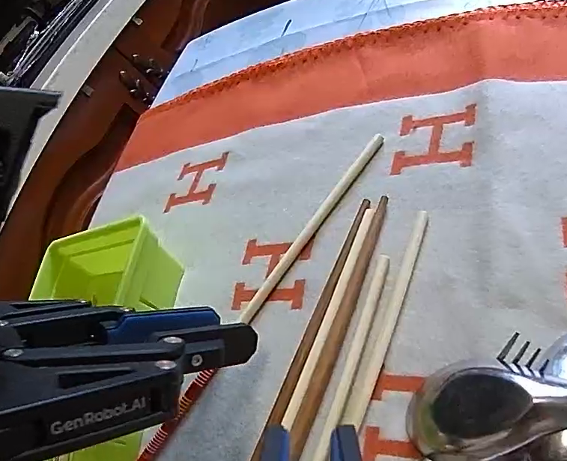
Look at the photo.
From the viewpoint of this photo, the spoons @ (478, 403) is 14.2 centimetres away.
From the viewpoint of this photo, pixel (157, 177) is 37.1 centimetres away.
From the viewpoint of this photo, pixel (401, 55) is 30.0 centimetres away.
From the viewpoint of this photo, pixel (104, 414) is 11.9 centimetres away.
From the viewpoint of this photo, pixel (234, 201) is 30.1 centimetres away.
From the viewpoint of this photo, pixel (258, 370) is 22.2 centimetres away.
